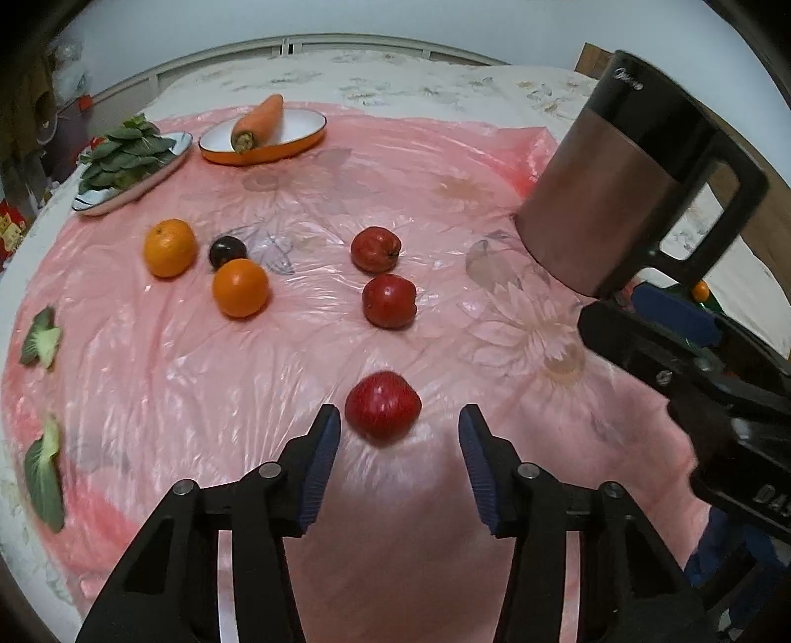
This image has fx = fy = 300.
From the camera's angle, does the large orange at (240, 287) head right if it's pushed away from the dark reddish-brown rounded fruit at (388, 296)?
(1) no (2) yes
(1) no

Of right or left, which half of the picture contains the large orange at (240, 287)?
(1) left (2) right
(1) left

